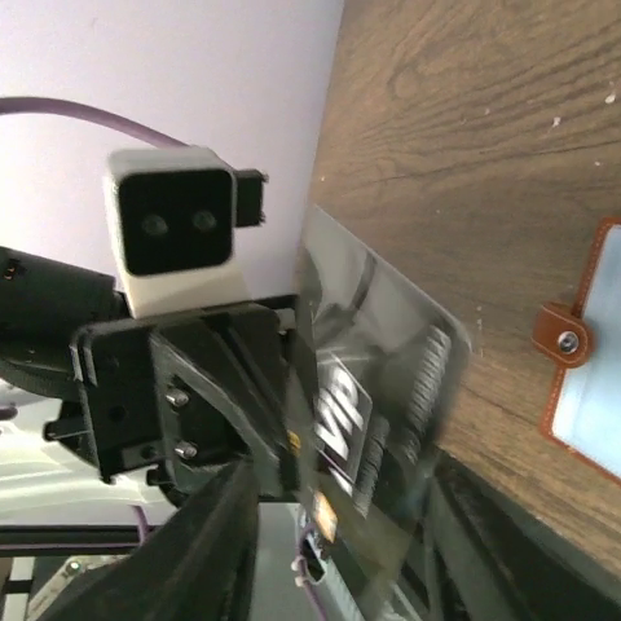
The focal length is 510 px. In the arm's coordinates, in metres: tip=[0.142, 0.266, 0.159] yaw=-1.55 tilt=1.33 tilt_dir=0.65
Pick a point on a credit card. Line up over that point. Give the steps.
Credit card: at (369, 388)
Spot straight below the gripper: (392, 495)
Error right in the picture ~ 0.004 m
Error up in the picture ~ 0.020 m
Picture right, in the arm's axes = (cos(yaw), sin(yaw)) = (cos(-1.55), sin(-1.55)) = (0.021, -1.000)
Picture up, in the arm's axes = (-sin(yaw), cos(yaw)) = (1.000, 0.021)
Move = error right * picture right + error up * picture up = 0.004 * (0.021, -1.000) + 0.020 * (1.000, 0.021) = (0.020, -0.004) m
Target = tip + move = (0.142, 0.266) + (0.020, -0.004) = (0.162, 0.262) m
Length of the move = sqrt(0.020**2 + (-0.004)**2) = 0.02040 m
Lined up already (within 0.02 m)? 0.02040 >= 0.02, so no
